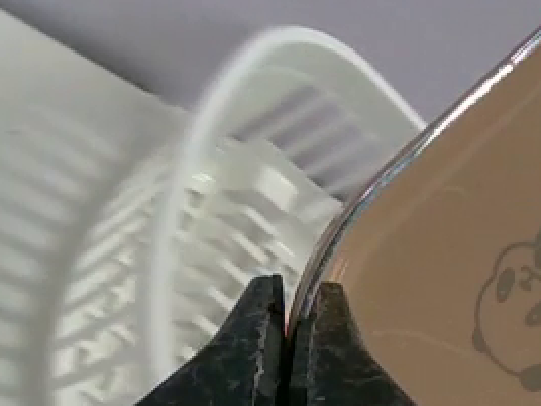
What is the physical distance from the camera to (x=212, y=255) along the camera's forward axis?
0.587m

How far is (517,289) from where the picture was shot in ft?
0.579

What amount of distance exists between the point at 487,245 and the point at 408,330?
26mm

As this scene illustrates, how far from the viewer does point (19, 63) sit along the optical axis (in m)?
0.543

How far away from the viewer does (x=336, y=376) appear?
0.314ft

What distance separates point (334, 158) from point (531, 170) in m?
0.393

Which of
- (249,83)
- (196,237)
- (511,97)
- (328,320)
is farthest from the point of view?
(196,237)

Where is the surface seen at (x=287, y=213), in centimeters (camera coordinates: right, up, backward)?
(1.4, -0.8, -59.7)

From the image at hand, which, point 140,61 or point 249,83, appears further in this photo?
point 140,61

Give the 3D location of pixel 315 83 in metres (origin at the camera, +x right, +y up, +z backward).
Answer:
(0.030, 0.078, -0.519)

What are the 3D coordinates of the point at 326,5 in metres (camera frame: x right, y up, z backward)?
(0.036, 0.127, -0.509)

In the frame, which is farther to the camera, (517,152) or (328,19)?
(328,19)

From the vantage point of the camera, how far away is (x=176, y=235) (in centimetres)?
36.9

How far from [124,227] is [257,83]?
136mm

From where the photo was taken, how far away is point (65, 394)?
47.7 cm

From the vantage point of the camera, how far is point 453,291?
0.171m

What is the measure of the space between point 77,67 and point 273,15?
0.150 m

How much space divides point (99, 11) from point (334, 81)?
16.4 cm

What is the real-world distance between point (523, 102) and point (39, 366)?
1.242 ft

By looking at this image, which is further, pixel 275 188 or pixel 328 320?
pixel 275 188

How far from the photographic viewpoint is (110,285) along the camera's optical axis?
52.0 cm

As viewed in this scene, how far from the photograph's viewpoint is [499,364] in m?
0.176

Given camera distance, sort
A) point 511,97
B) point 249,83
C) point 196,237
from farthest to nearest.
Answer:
1. point 196,237
2. point 249,83
3. point 511,97
